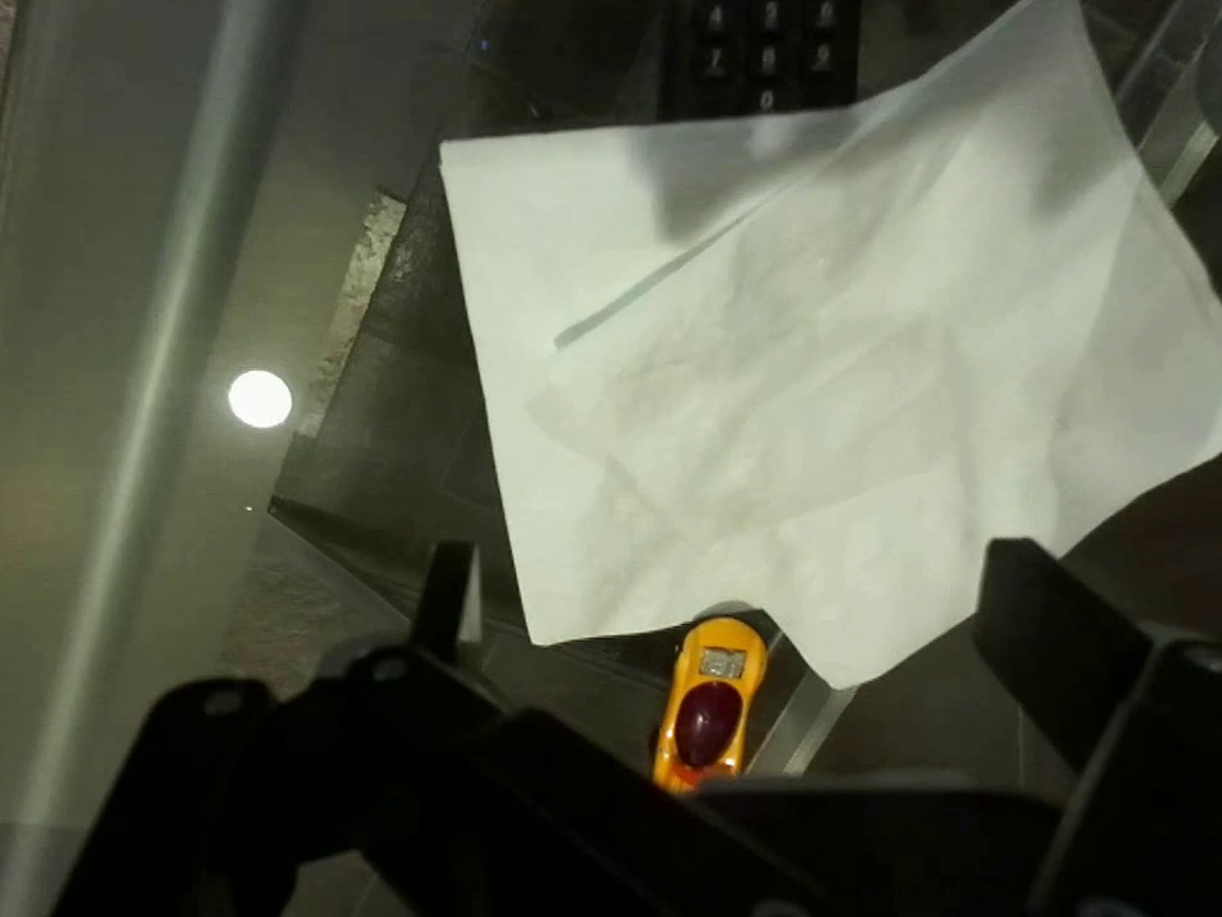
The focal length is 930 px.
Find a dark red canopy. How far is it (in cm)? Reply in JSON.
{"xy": [709, 724], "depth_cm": 31.9}
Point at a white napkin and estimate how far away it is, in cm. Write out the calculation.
Position in the image: (820, 394)
Opposite edges: (492, 453), (1208, 277)
Apparent size = sqrt((1208 - 492)^2 + (453 - 277)^2) = 737 px
Physical size ≈ 21.8 cm
Distance = focal length * physical size / apparent size = 930 * 21.8 / 737 = 27.5 cm
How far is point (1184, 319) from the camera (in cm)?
27.9
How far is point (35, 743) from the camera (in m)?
0.355
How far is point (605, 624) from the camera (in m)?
0.320
